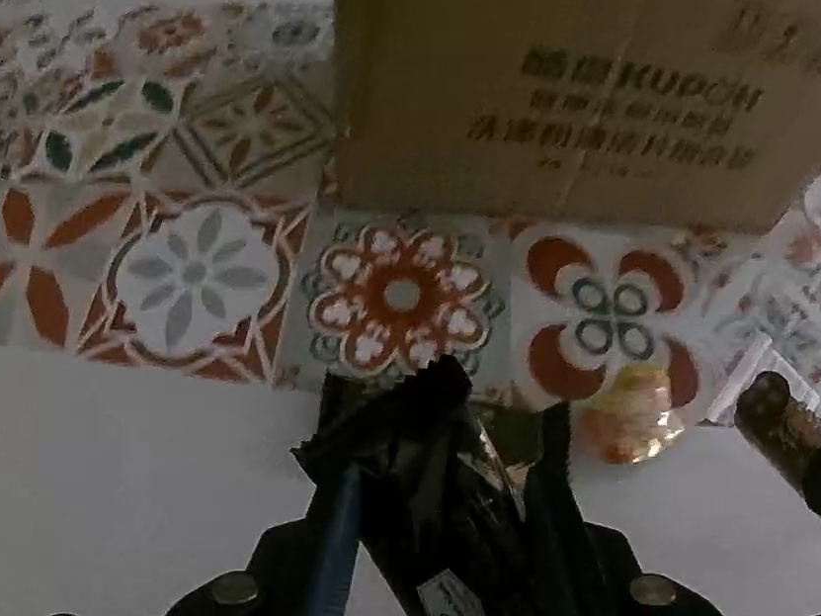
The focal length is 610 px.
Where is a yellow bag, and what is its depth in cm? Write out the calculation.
Position in the image: (632, 424)
Edge pixels: (614, 377), (640, 462)
Apparent span = sqrt((640 - 614)^2 + (462 - 377)^2) = 89 px
Actual span: about 3.3 cm
Distance = focal length * actual span / apparent span = 610 * 3.3 / 89 = 22.6 cm
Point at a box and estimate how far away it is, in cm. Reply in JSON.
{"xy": [577, 45], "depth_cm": 19.6}
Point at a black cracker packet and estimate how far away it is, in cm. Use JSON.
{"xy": [450, 541], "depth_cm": 11.1}
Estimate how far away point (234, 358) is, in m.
0.226
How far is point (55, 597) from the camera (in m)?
0.165
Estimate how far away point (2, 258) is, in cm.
23.7
